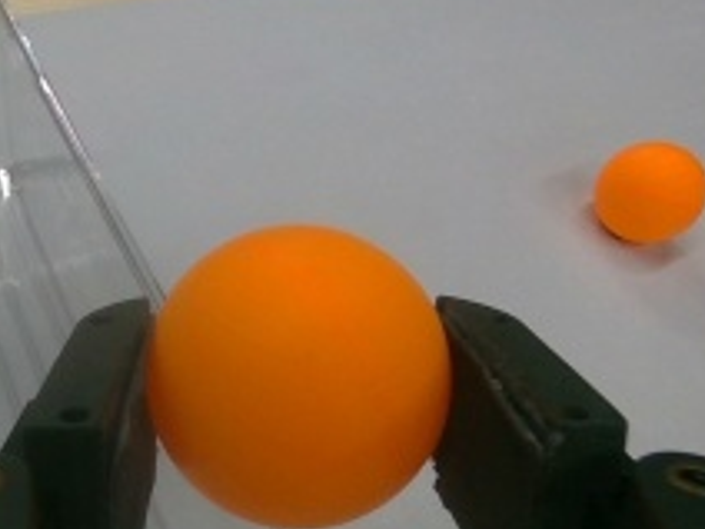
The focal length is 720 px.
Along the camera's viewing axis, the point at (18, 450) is 0.07 m out.
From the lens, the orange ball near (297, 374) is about 0.07 m away.
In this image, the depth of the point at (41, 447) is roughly 0.07 m.
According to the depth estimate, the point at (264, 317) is 0.07 m from the camera.
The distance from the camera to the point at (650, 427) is 0.26 m.
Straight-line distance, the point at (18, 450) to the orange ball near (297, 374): 0.03 m.
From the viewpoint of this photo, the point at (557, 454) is 0.07 m away.
